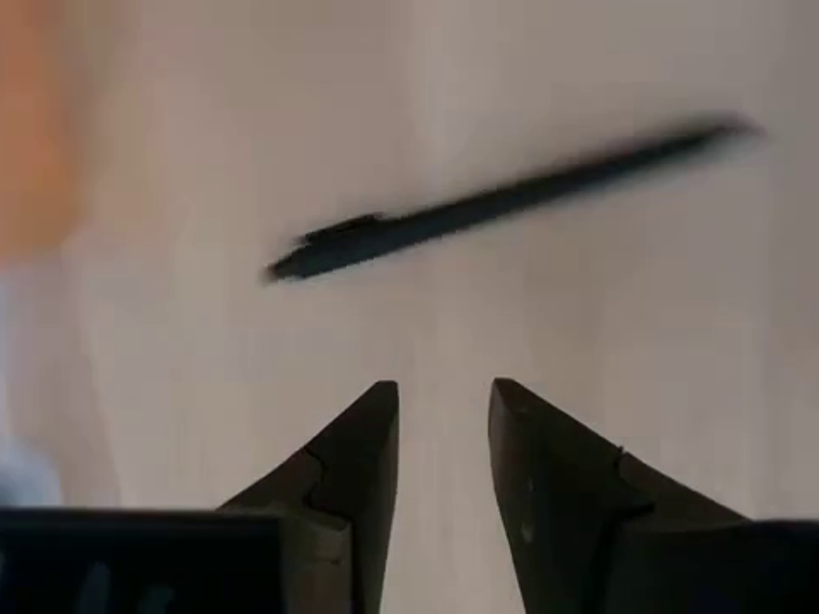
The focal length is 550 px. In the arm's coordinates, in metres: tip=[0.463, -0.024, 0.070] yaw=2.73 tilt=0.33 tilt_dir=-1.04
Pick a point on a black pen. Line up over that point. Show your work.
Black pen: pixel (374, 236)
Where the gripper would land: (485, 337)
Offset right in the image ≈ -0.035 m
Offset up in the image ≈ 0.033 m
Image right, in the arm's axes = (cos(yaw), sin(yaw)) = (cos(2.73), sin(2.73)) = (-0.916, 0.400)
Image up, in the arm's axes = (-sin(yaw), cos(yaw)) = (-0.400, -0.916)
Move = offset right · image right + offset up · image up = -0.035 · (-0.916, 0.400) + 0.033 · (-0.400, -0.916) = (0.019, -0.044) m
Goal = tip + move = (0.463, -0.024) + (0.019, -0.044) = (0.482, -0.068) m
Distance to move = √(0.019² + (-0.044)²) = 0.048 m
Already lined up (within 0.02 m)? 0.048 ≥ 0.02, so no
